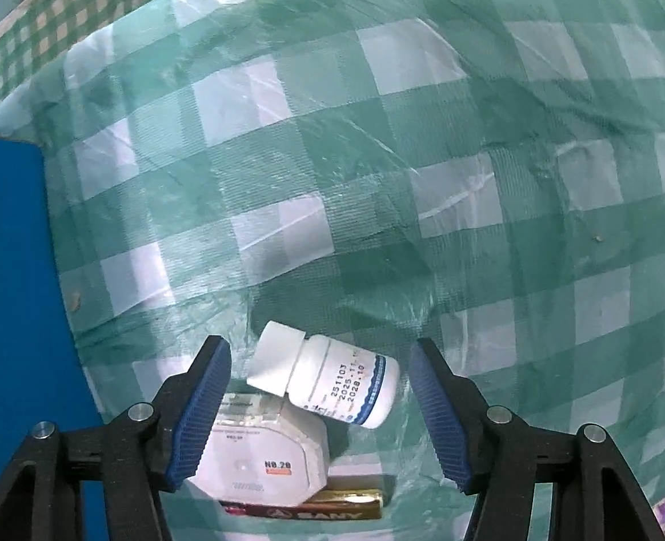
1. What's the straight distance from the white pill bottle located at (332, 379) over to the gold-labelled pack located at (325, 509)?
8.0 centimetres.
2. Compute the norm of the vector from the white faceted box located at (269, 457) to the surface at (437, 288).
9.3 centimetres.
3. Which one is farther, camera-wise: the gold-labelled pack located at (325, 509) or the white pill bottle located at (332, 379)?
The gold-labelled pack.
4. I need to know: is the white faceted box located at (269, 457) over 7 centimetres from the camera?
Yes.
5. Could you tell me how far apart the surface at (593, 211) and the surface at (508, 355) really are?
7.2 centimetres.
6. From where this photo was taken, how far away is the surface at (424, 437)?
14.1 centimetres.
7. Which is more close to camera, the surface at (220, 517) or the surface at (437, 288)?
The surface at (437, 288).
